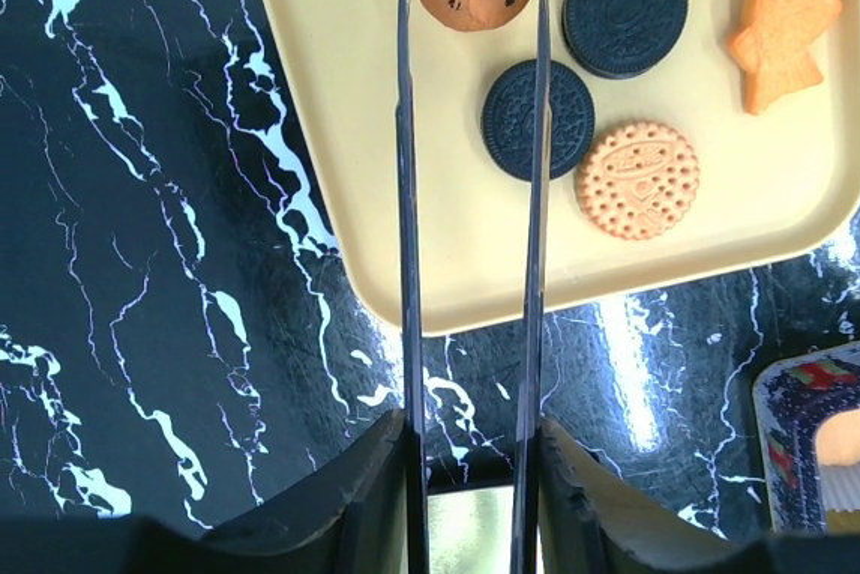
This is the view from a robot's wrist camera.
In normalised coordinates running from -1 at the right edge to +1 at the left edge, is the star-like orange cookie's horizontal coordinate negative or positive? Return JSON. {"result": "negative"}
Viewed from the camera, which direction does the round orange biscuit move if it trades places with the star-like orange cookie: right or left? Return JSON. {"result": "right"}
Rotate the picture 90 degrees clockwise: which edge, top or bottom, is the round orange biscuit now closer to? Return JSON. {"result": "bottom"}
